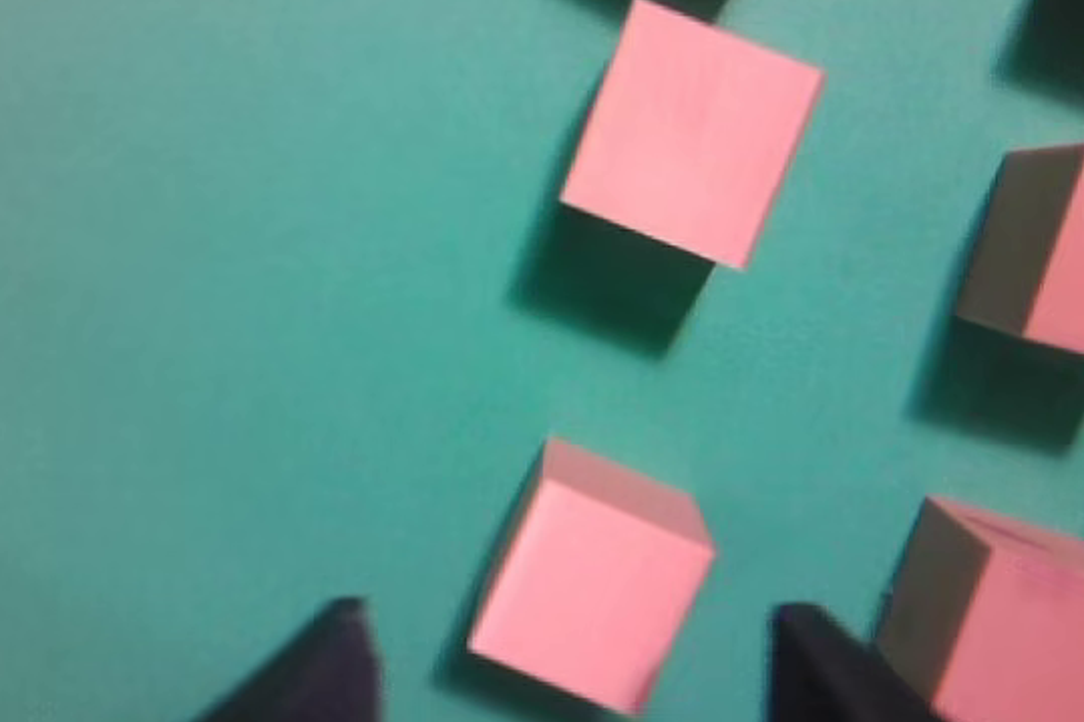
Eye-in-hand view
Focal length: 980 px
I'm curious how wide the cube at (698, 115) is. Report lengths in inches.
around 1.1 in
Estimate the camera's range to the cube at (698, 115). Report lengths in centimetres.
around 13.7 cm
